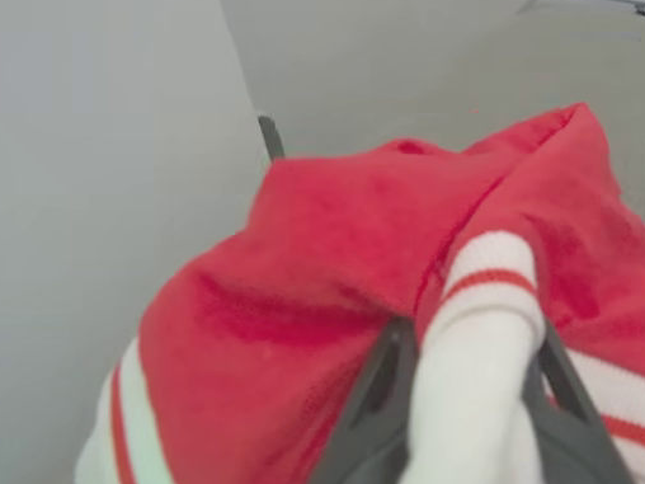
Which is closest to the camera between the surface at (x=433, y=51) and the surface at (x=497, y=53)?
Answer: surface at (x=497, y=53)
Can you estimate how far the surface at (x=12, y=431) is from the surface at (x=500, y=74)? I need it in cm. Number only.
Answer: 45.0
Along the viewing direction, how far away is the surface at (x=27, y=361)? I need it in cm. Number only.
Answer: 48.1
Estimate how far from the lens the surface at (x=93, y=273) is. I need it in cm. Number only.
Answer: 50.3
